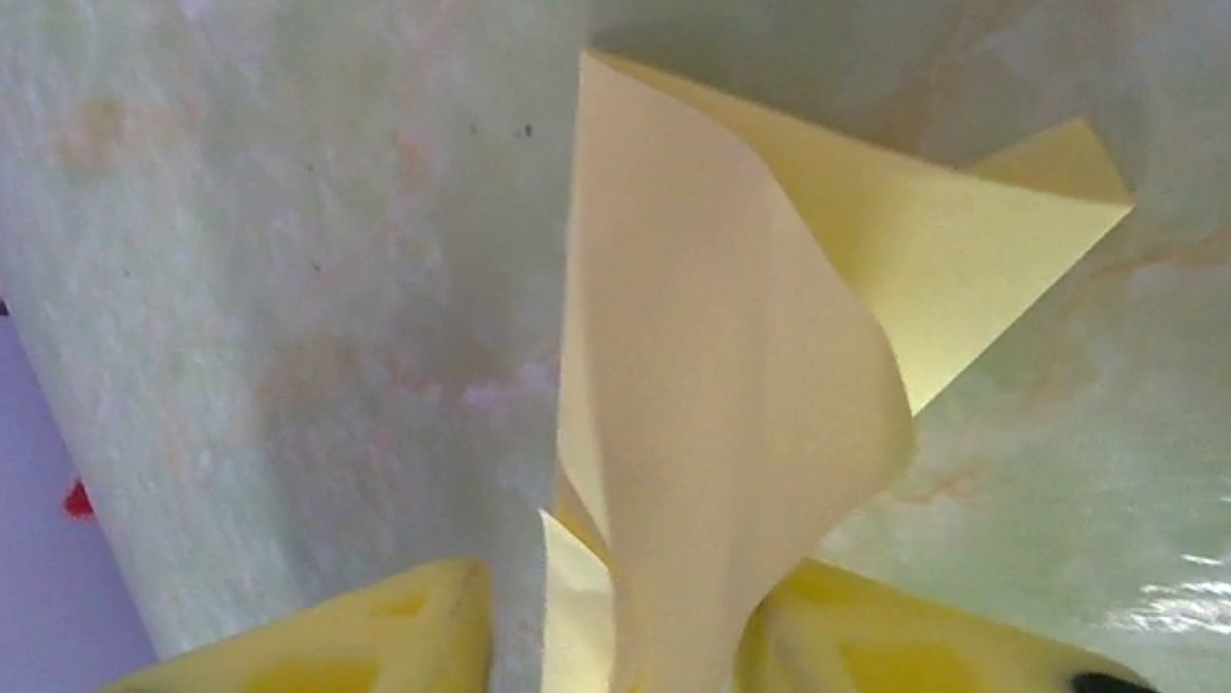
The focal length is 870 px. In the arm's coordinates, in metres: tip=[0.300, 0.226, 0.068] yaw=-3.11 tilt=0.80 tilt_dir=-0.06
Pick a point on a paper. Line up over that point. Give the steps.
Paper: pixel (756, 260)
Spot straight below the gripper: (876, 395)
Offset right in the picture ≈ -0.006 m
Offset up in the picture ≈ 0.026 m
Picture right, in the arm's axes = (cos(yaw), sin(yaw)) = (cos(-3.11), sin(-3.11)) = (-1.000, -0.032)
Picture up, in the arm's axes = (-sin(yaw), cos(yaw)) = (0.032, -1.000)
Move = offset right * picture right + offset up * picture up = -0.006 * (-1.000, -0.032) + 0.026 * (0.032, -1.000) = (0.007, -0.026) m
New position = tip + move = (0.300, 0.226) + (0.007, -0.026) = (0.307, 0.200) m
Length of the move = sqrt(0.007^2 + (-0.026)^2) = 0.027 m
Lined up to begin with (within 0.02 m)? 0.027 >= 0.02, so no
